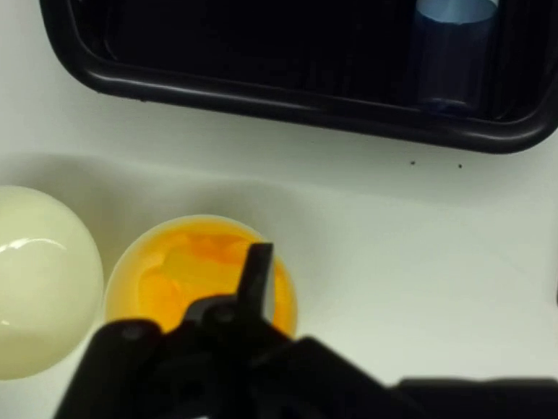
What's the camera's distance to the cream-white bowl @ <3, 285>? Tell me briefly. Approximately 0.253 m.
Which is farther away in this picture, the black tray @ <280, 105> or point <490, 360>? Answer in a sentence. Point <490, 360> lies farther out.
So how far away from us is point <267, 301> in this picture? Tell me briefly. Roughly 0.135 m from the viewpoint.
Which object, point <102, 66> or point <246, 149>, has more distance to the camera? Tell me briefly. Farther: point <246, 149>
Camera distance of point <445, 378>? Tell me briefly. 0.267 m, roughly.
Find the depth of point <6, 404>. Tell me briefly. Somewhere near 0.275 m.
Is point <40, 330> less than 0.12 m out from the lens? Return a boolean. False
